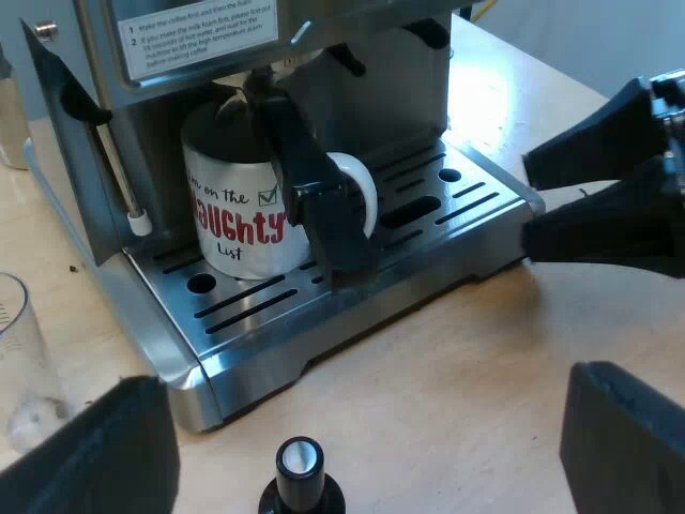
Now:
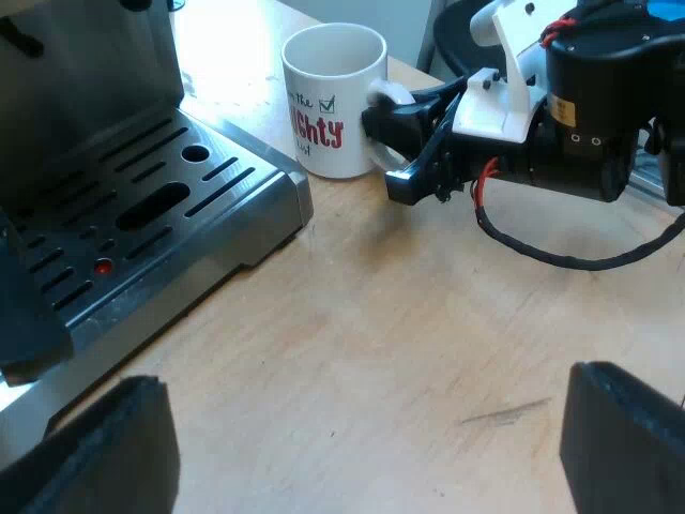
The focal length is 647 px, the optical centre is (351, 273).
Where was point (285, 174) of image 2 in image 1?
[525, 201]
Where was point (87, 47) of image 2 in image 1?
[384, 78]
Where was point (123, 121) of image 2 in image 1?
[395, 143]
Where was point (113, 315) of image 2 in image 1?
[369, 290]
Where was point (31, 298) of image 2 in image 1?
[357, 233]
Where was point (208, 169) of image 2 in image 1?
[458, 189]
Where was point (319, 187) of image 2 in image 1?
hidden
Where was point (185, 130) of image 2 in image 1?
[444, 155]
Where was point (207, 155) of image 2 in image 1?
[459, 178]
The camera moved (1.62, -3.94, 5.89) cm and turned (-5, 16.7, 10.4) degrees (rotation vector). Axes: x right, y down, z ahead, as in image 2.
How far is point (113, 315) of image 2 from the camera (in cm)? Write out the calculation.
Same point in image 1: (369, 290)
Lens distortion: small
Without the rotation = (369, 290) rotated by (5, -16.7, -10.4) degrees = (175, 247)
Shift in y = 247 − 315 = -68 px
Pixels from centre = 247 − 273 = -26 px
Depth = (focal length × move down − pixels from centre × move ahead) / shift = (647 × (-3.94) − (-26) × 5.89) / (-68) = (-2549.18 − (-153.14)) / (-68) = -2396.04 / (-68) = 35.2 cm
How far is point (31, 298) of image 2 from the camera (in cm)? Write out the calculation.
Same point in image 1: (357, 233)
Lens distortion: small
Without the rotation = (357, 233) rotated by (5, -16.7, -10.4) degrees = (150, 190)
Shift in x = 150 − 31 = 119 px
Pixels from centre = 150 − 351 = -201 px
Depth = (focal length × move right − pixels from centre × move ahead) / shift = (647 × 1.62 − (-201) × 5.89) / 119 = (1048.14 − (-1183.89)) / 119 = 2232.03 / 119 = 18.8 cm
